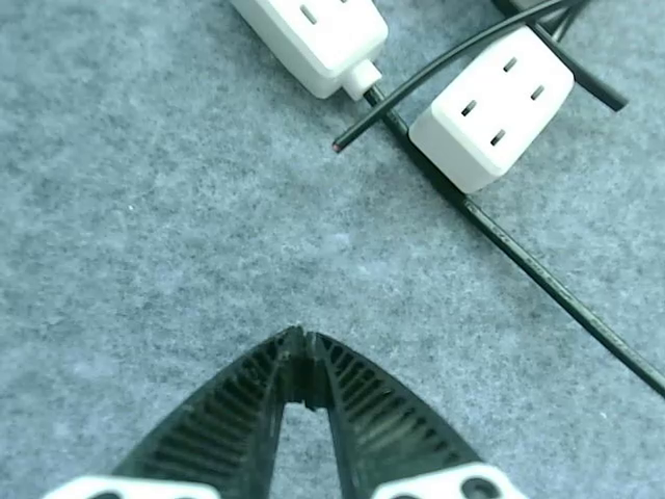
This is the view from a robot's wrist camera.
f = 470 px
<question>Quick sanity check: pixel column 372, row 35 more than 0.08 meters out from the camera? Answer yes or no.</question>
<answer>yes</answer>
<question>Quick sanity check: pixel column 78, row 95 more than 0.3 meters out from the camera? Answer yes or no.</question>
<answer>no</answer>
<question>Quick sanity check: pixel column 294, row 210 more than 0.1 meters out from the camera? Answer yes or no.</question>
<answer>yes</answer>
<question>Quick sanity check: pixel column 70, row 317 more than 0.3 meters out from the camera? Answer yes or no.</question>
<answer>no</answer>
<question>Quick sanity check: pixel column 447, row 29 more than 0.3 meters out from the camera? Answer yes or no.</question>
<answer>no</answer>
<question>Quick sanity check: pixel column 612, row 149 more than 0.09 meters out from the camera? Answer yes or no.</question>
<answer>yes</answer>
